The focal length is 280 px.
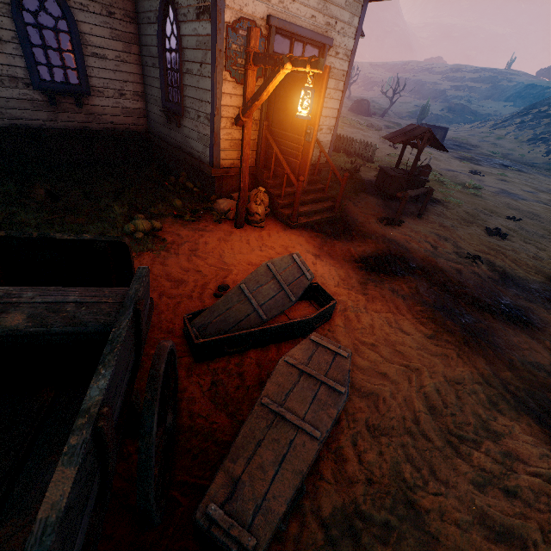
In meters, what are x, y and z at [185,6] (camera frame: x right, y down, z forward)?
(-1.77, -5.29, 5.42)

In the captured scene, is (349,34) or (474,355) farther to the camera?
(349,34)

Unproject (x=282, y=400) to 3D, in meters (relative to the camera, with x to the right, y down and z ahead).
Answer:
(0.07, 1.12, 2.46)

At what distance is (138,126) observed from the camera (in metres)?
8.34

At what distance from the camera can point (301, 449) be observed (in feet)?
7.05

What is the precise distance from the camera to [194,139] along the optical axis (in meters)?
6.55

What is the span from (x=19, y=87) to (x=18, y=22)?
124 cm

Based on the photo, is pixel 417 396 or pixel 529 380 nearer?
pixel 417 396

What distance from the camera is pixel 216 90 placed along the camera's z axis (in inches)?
214

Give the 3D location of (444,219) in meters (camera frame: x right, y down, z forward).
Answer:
(5.46, -1.82, 8.89)

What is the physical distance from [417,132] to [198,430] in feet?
34.7

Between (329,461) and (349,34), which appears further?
(349,34)

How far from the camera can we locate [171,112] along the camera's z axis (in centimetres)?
706

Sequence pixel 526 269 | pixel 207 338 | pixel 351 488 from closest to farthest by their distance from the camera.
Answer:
pixel 351 488
pixel 207 338
pixel 526 269

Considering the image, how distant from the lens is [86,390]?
1.71 meters

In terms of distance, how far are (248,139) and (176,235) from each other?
229cm

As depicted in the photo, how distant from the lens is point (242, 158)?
17.4 feet

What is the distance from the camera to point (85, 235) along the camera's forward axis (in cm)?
209

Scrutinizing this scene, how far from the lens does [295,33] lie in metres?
5.74

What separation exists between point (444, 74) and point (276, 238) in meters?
95.8

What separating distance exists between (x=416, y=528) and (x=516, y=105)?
277ft

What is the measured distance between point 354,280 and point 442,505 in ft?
11.0

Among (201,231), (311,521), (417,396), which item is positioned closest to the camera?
(311,521)
